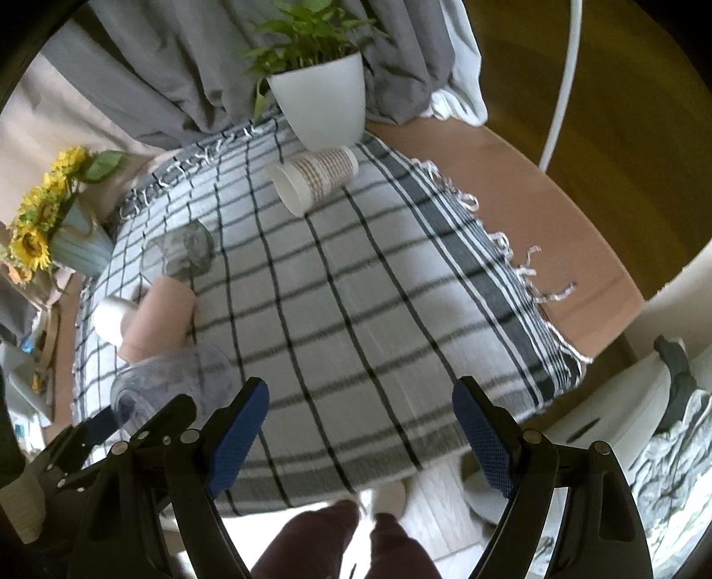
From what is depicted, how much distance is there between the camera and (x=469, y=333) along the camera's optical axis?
23.1 cm

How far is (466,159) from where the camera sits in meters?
0.34

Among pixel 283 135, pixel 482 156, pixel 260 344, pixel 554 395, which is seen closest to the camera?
pixel 554 395

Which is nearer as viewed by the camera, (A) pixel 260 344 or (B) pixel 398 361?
(B) pixel 398 361

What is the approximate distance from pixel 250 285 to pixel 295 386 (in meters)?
0.13

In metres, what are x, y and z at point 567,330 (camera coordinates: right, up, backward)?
(0.208, -0.025, -0.217)

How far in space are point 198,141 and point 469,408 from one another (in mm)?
632

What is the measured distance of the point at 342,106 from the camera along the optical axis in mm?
314

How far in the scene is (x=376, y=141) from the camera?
14.54 inches

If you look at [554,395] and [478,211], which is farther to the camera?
[478,211]

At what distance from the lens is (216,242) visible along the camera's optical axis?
338 millimetres

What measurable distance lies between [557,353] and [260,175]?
0.47 m

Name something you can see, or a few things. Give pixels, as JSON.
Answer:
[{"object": "cup", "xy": [178, 379]}]

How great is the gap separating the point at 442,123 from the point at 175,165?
1.755 feet

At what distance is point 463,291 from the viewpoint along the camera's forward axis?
250 millimetres

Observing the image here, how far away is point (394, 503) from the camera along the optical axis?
76.0 centimetres

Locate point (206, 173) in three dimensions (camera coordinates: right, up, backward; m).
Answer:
(-0.303, 0.262, -0.433)

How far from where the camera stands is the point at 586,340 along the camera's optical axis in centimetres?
20.8
